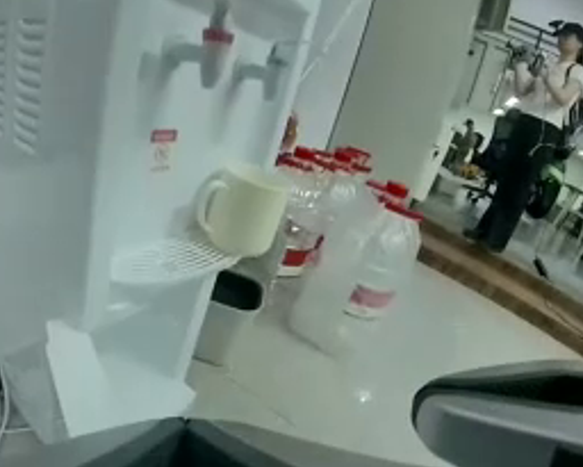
(1) Give me the direct distance from the white panel near [85, 377] to point [456, 408]. (in mm) Number only.
Solution: 281
(2) How far into the scene is the white panel near [85, 377], counting from the camera in mm? Number only.
Solution: 250
(3) Between point [94, 14] and point [76, 315], how far is it in mm? Number only.
Solution: 254
(4) Work out how far the cream mug near [242, 210] is from the camera's viewpoint. (in mm) Number only.
Solution: 380
(5) How far does the camera sit from point [345, 402] in mm? Number only.
Solution: 885
(6) What depth would a depth sensor at the camera report for point [456, 408] in mm? Number only.
Solution: 114
(7) Need to know the nearer one: point [94, 14] or point [304, 228].
Solution: point [94, 14]
(8) Tell which is farther away: point [133, 285] or point [89, 183].
Solution: point [133, 285]
